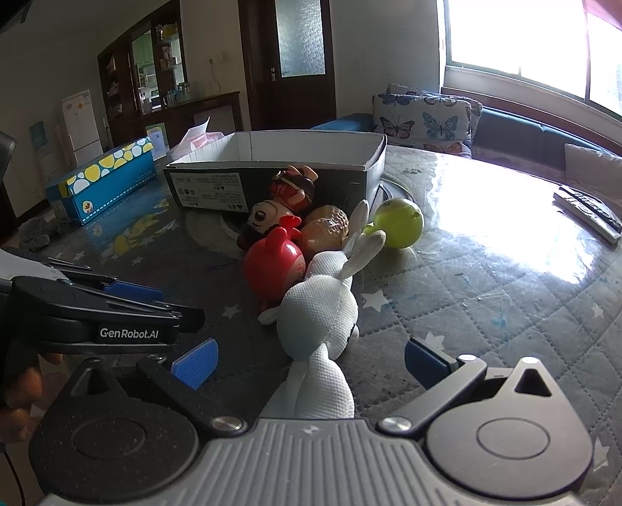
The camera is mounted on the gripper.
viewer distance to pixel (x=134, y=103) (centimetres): 304
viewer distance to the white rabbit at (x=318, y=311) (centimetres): 19
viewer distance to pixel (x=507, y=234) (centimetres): 31
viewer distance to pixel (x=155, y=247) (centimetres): 33
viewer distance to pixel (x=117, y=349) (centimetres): 12
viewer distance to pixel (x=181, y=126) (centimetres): 256
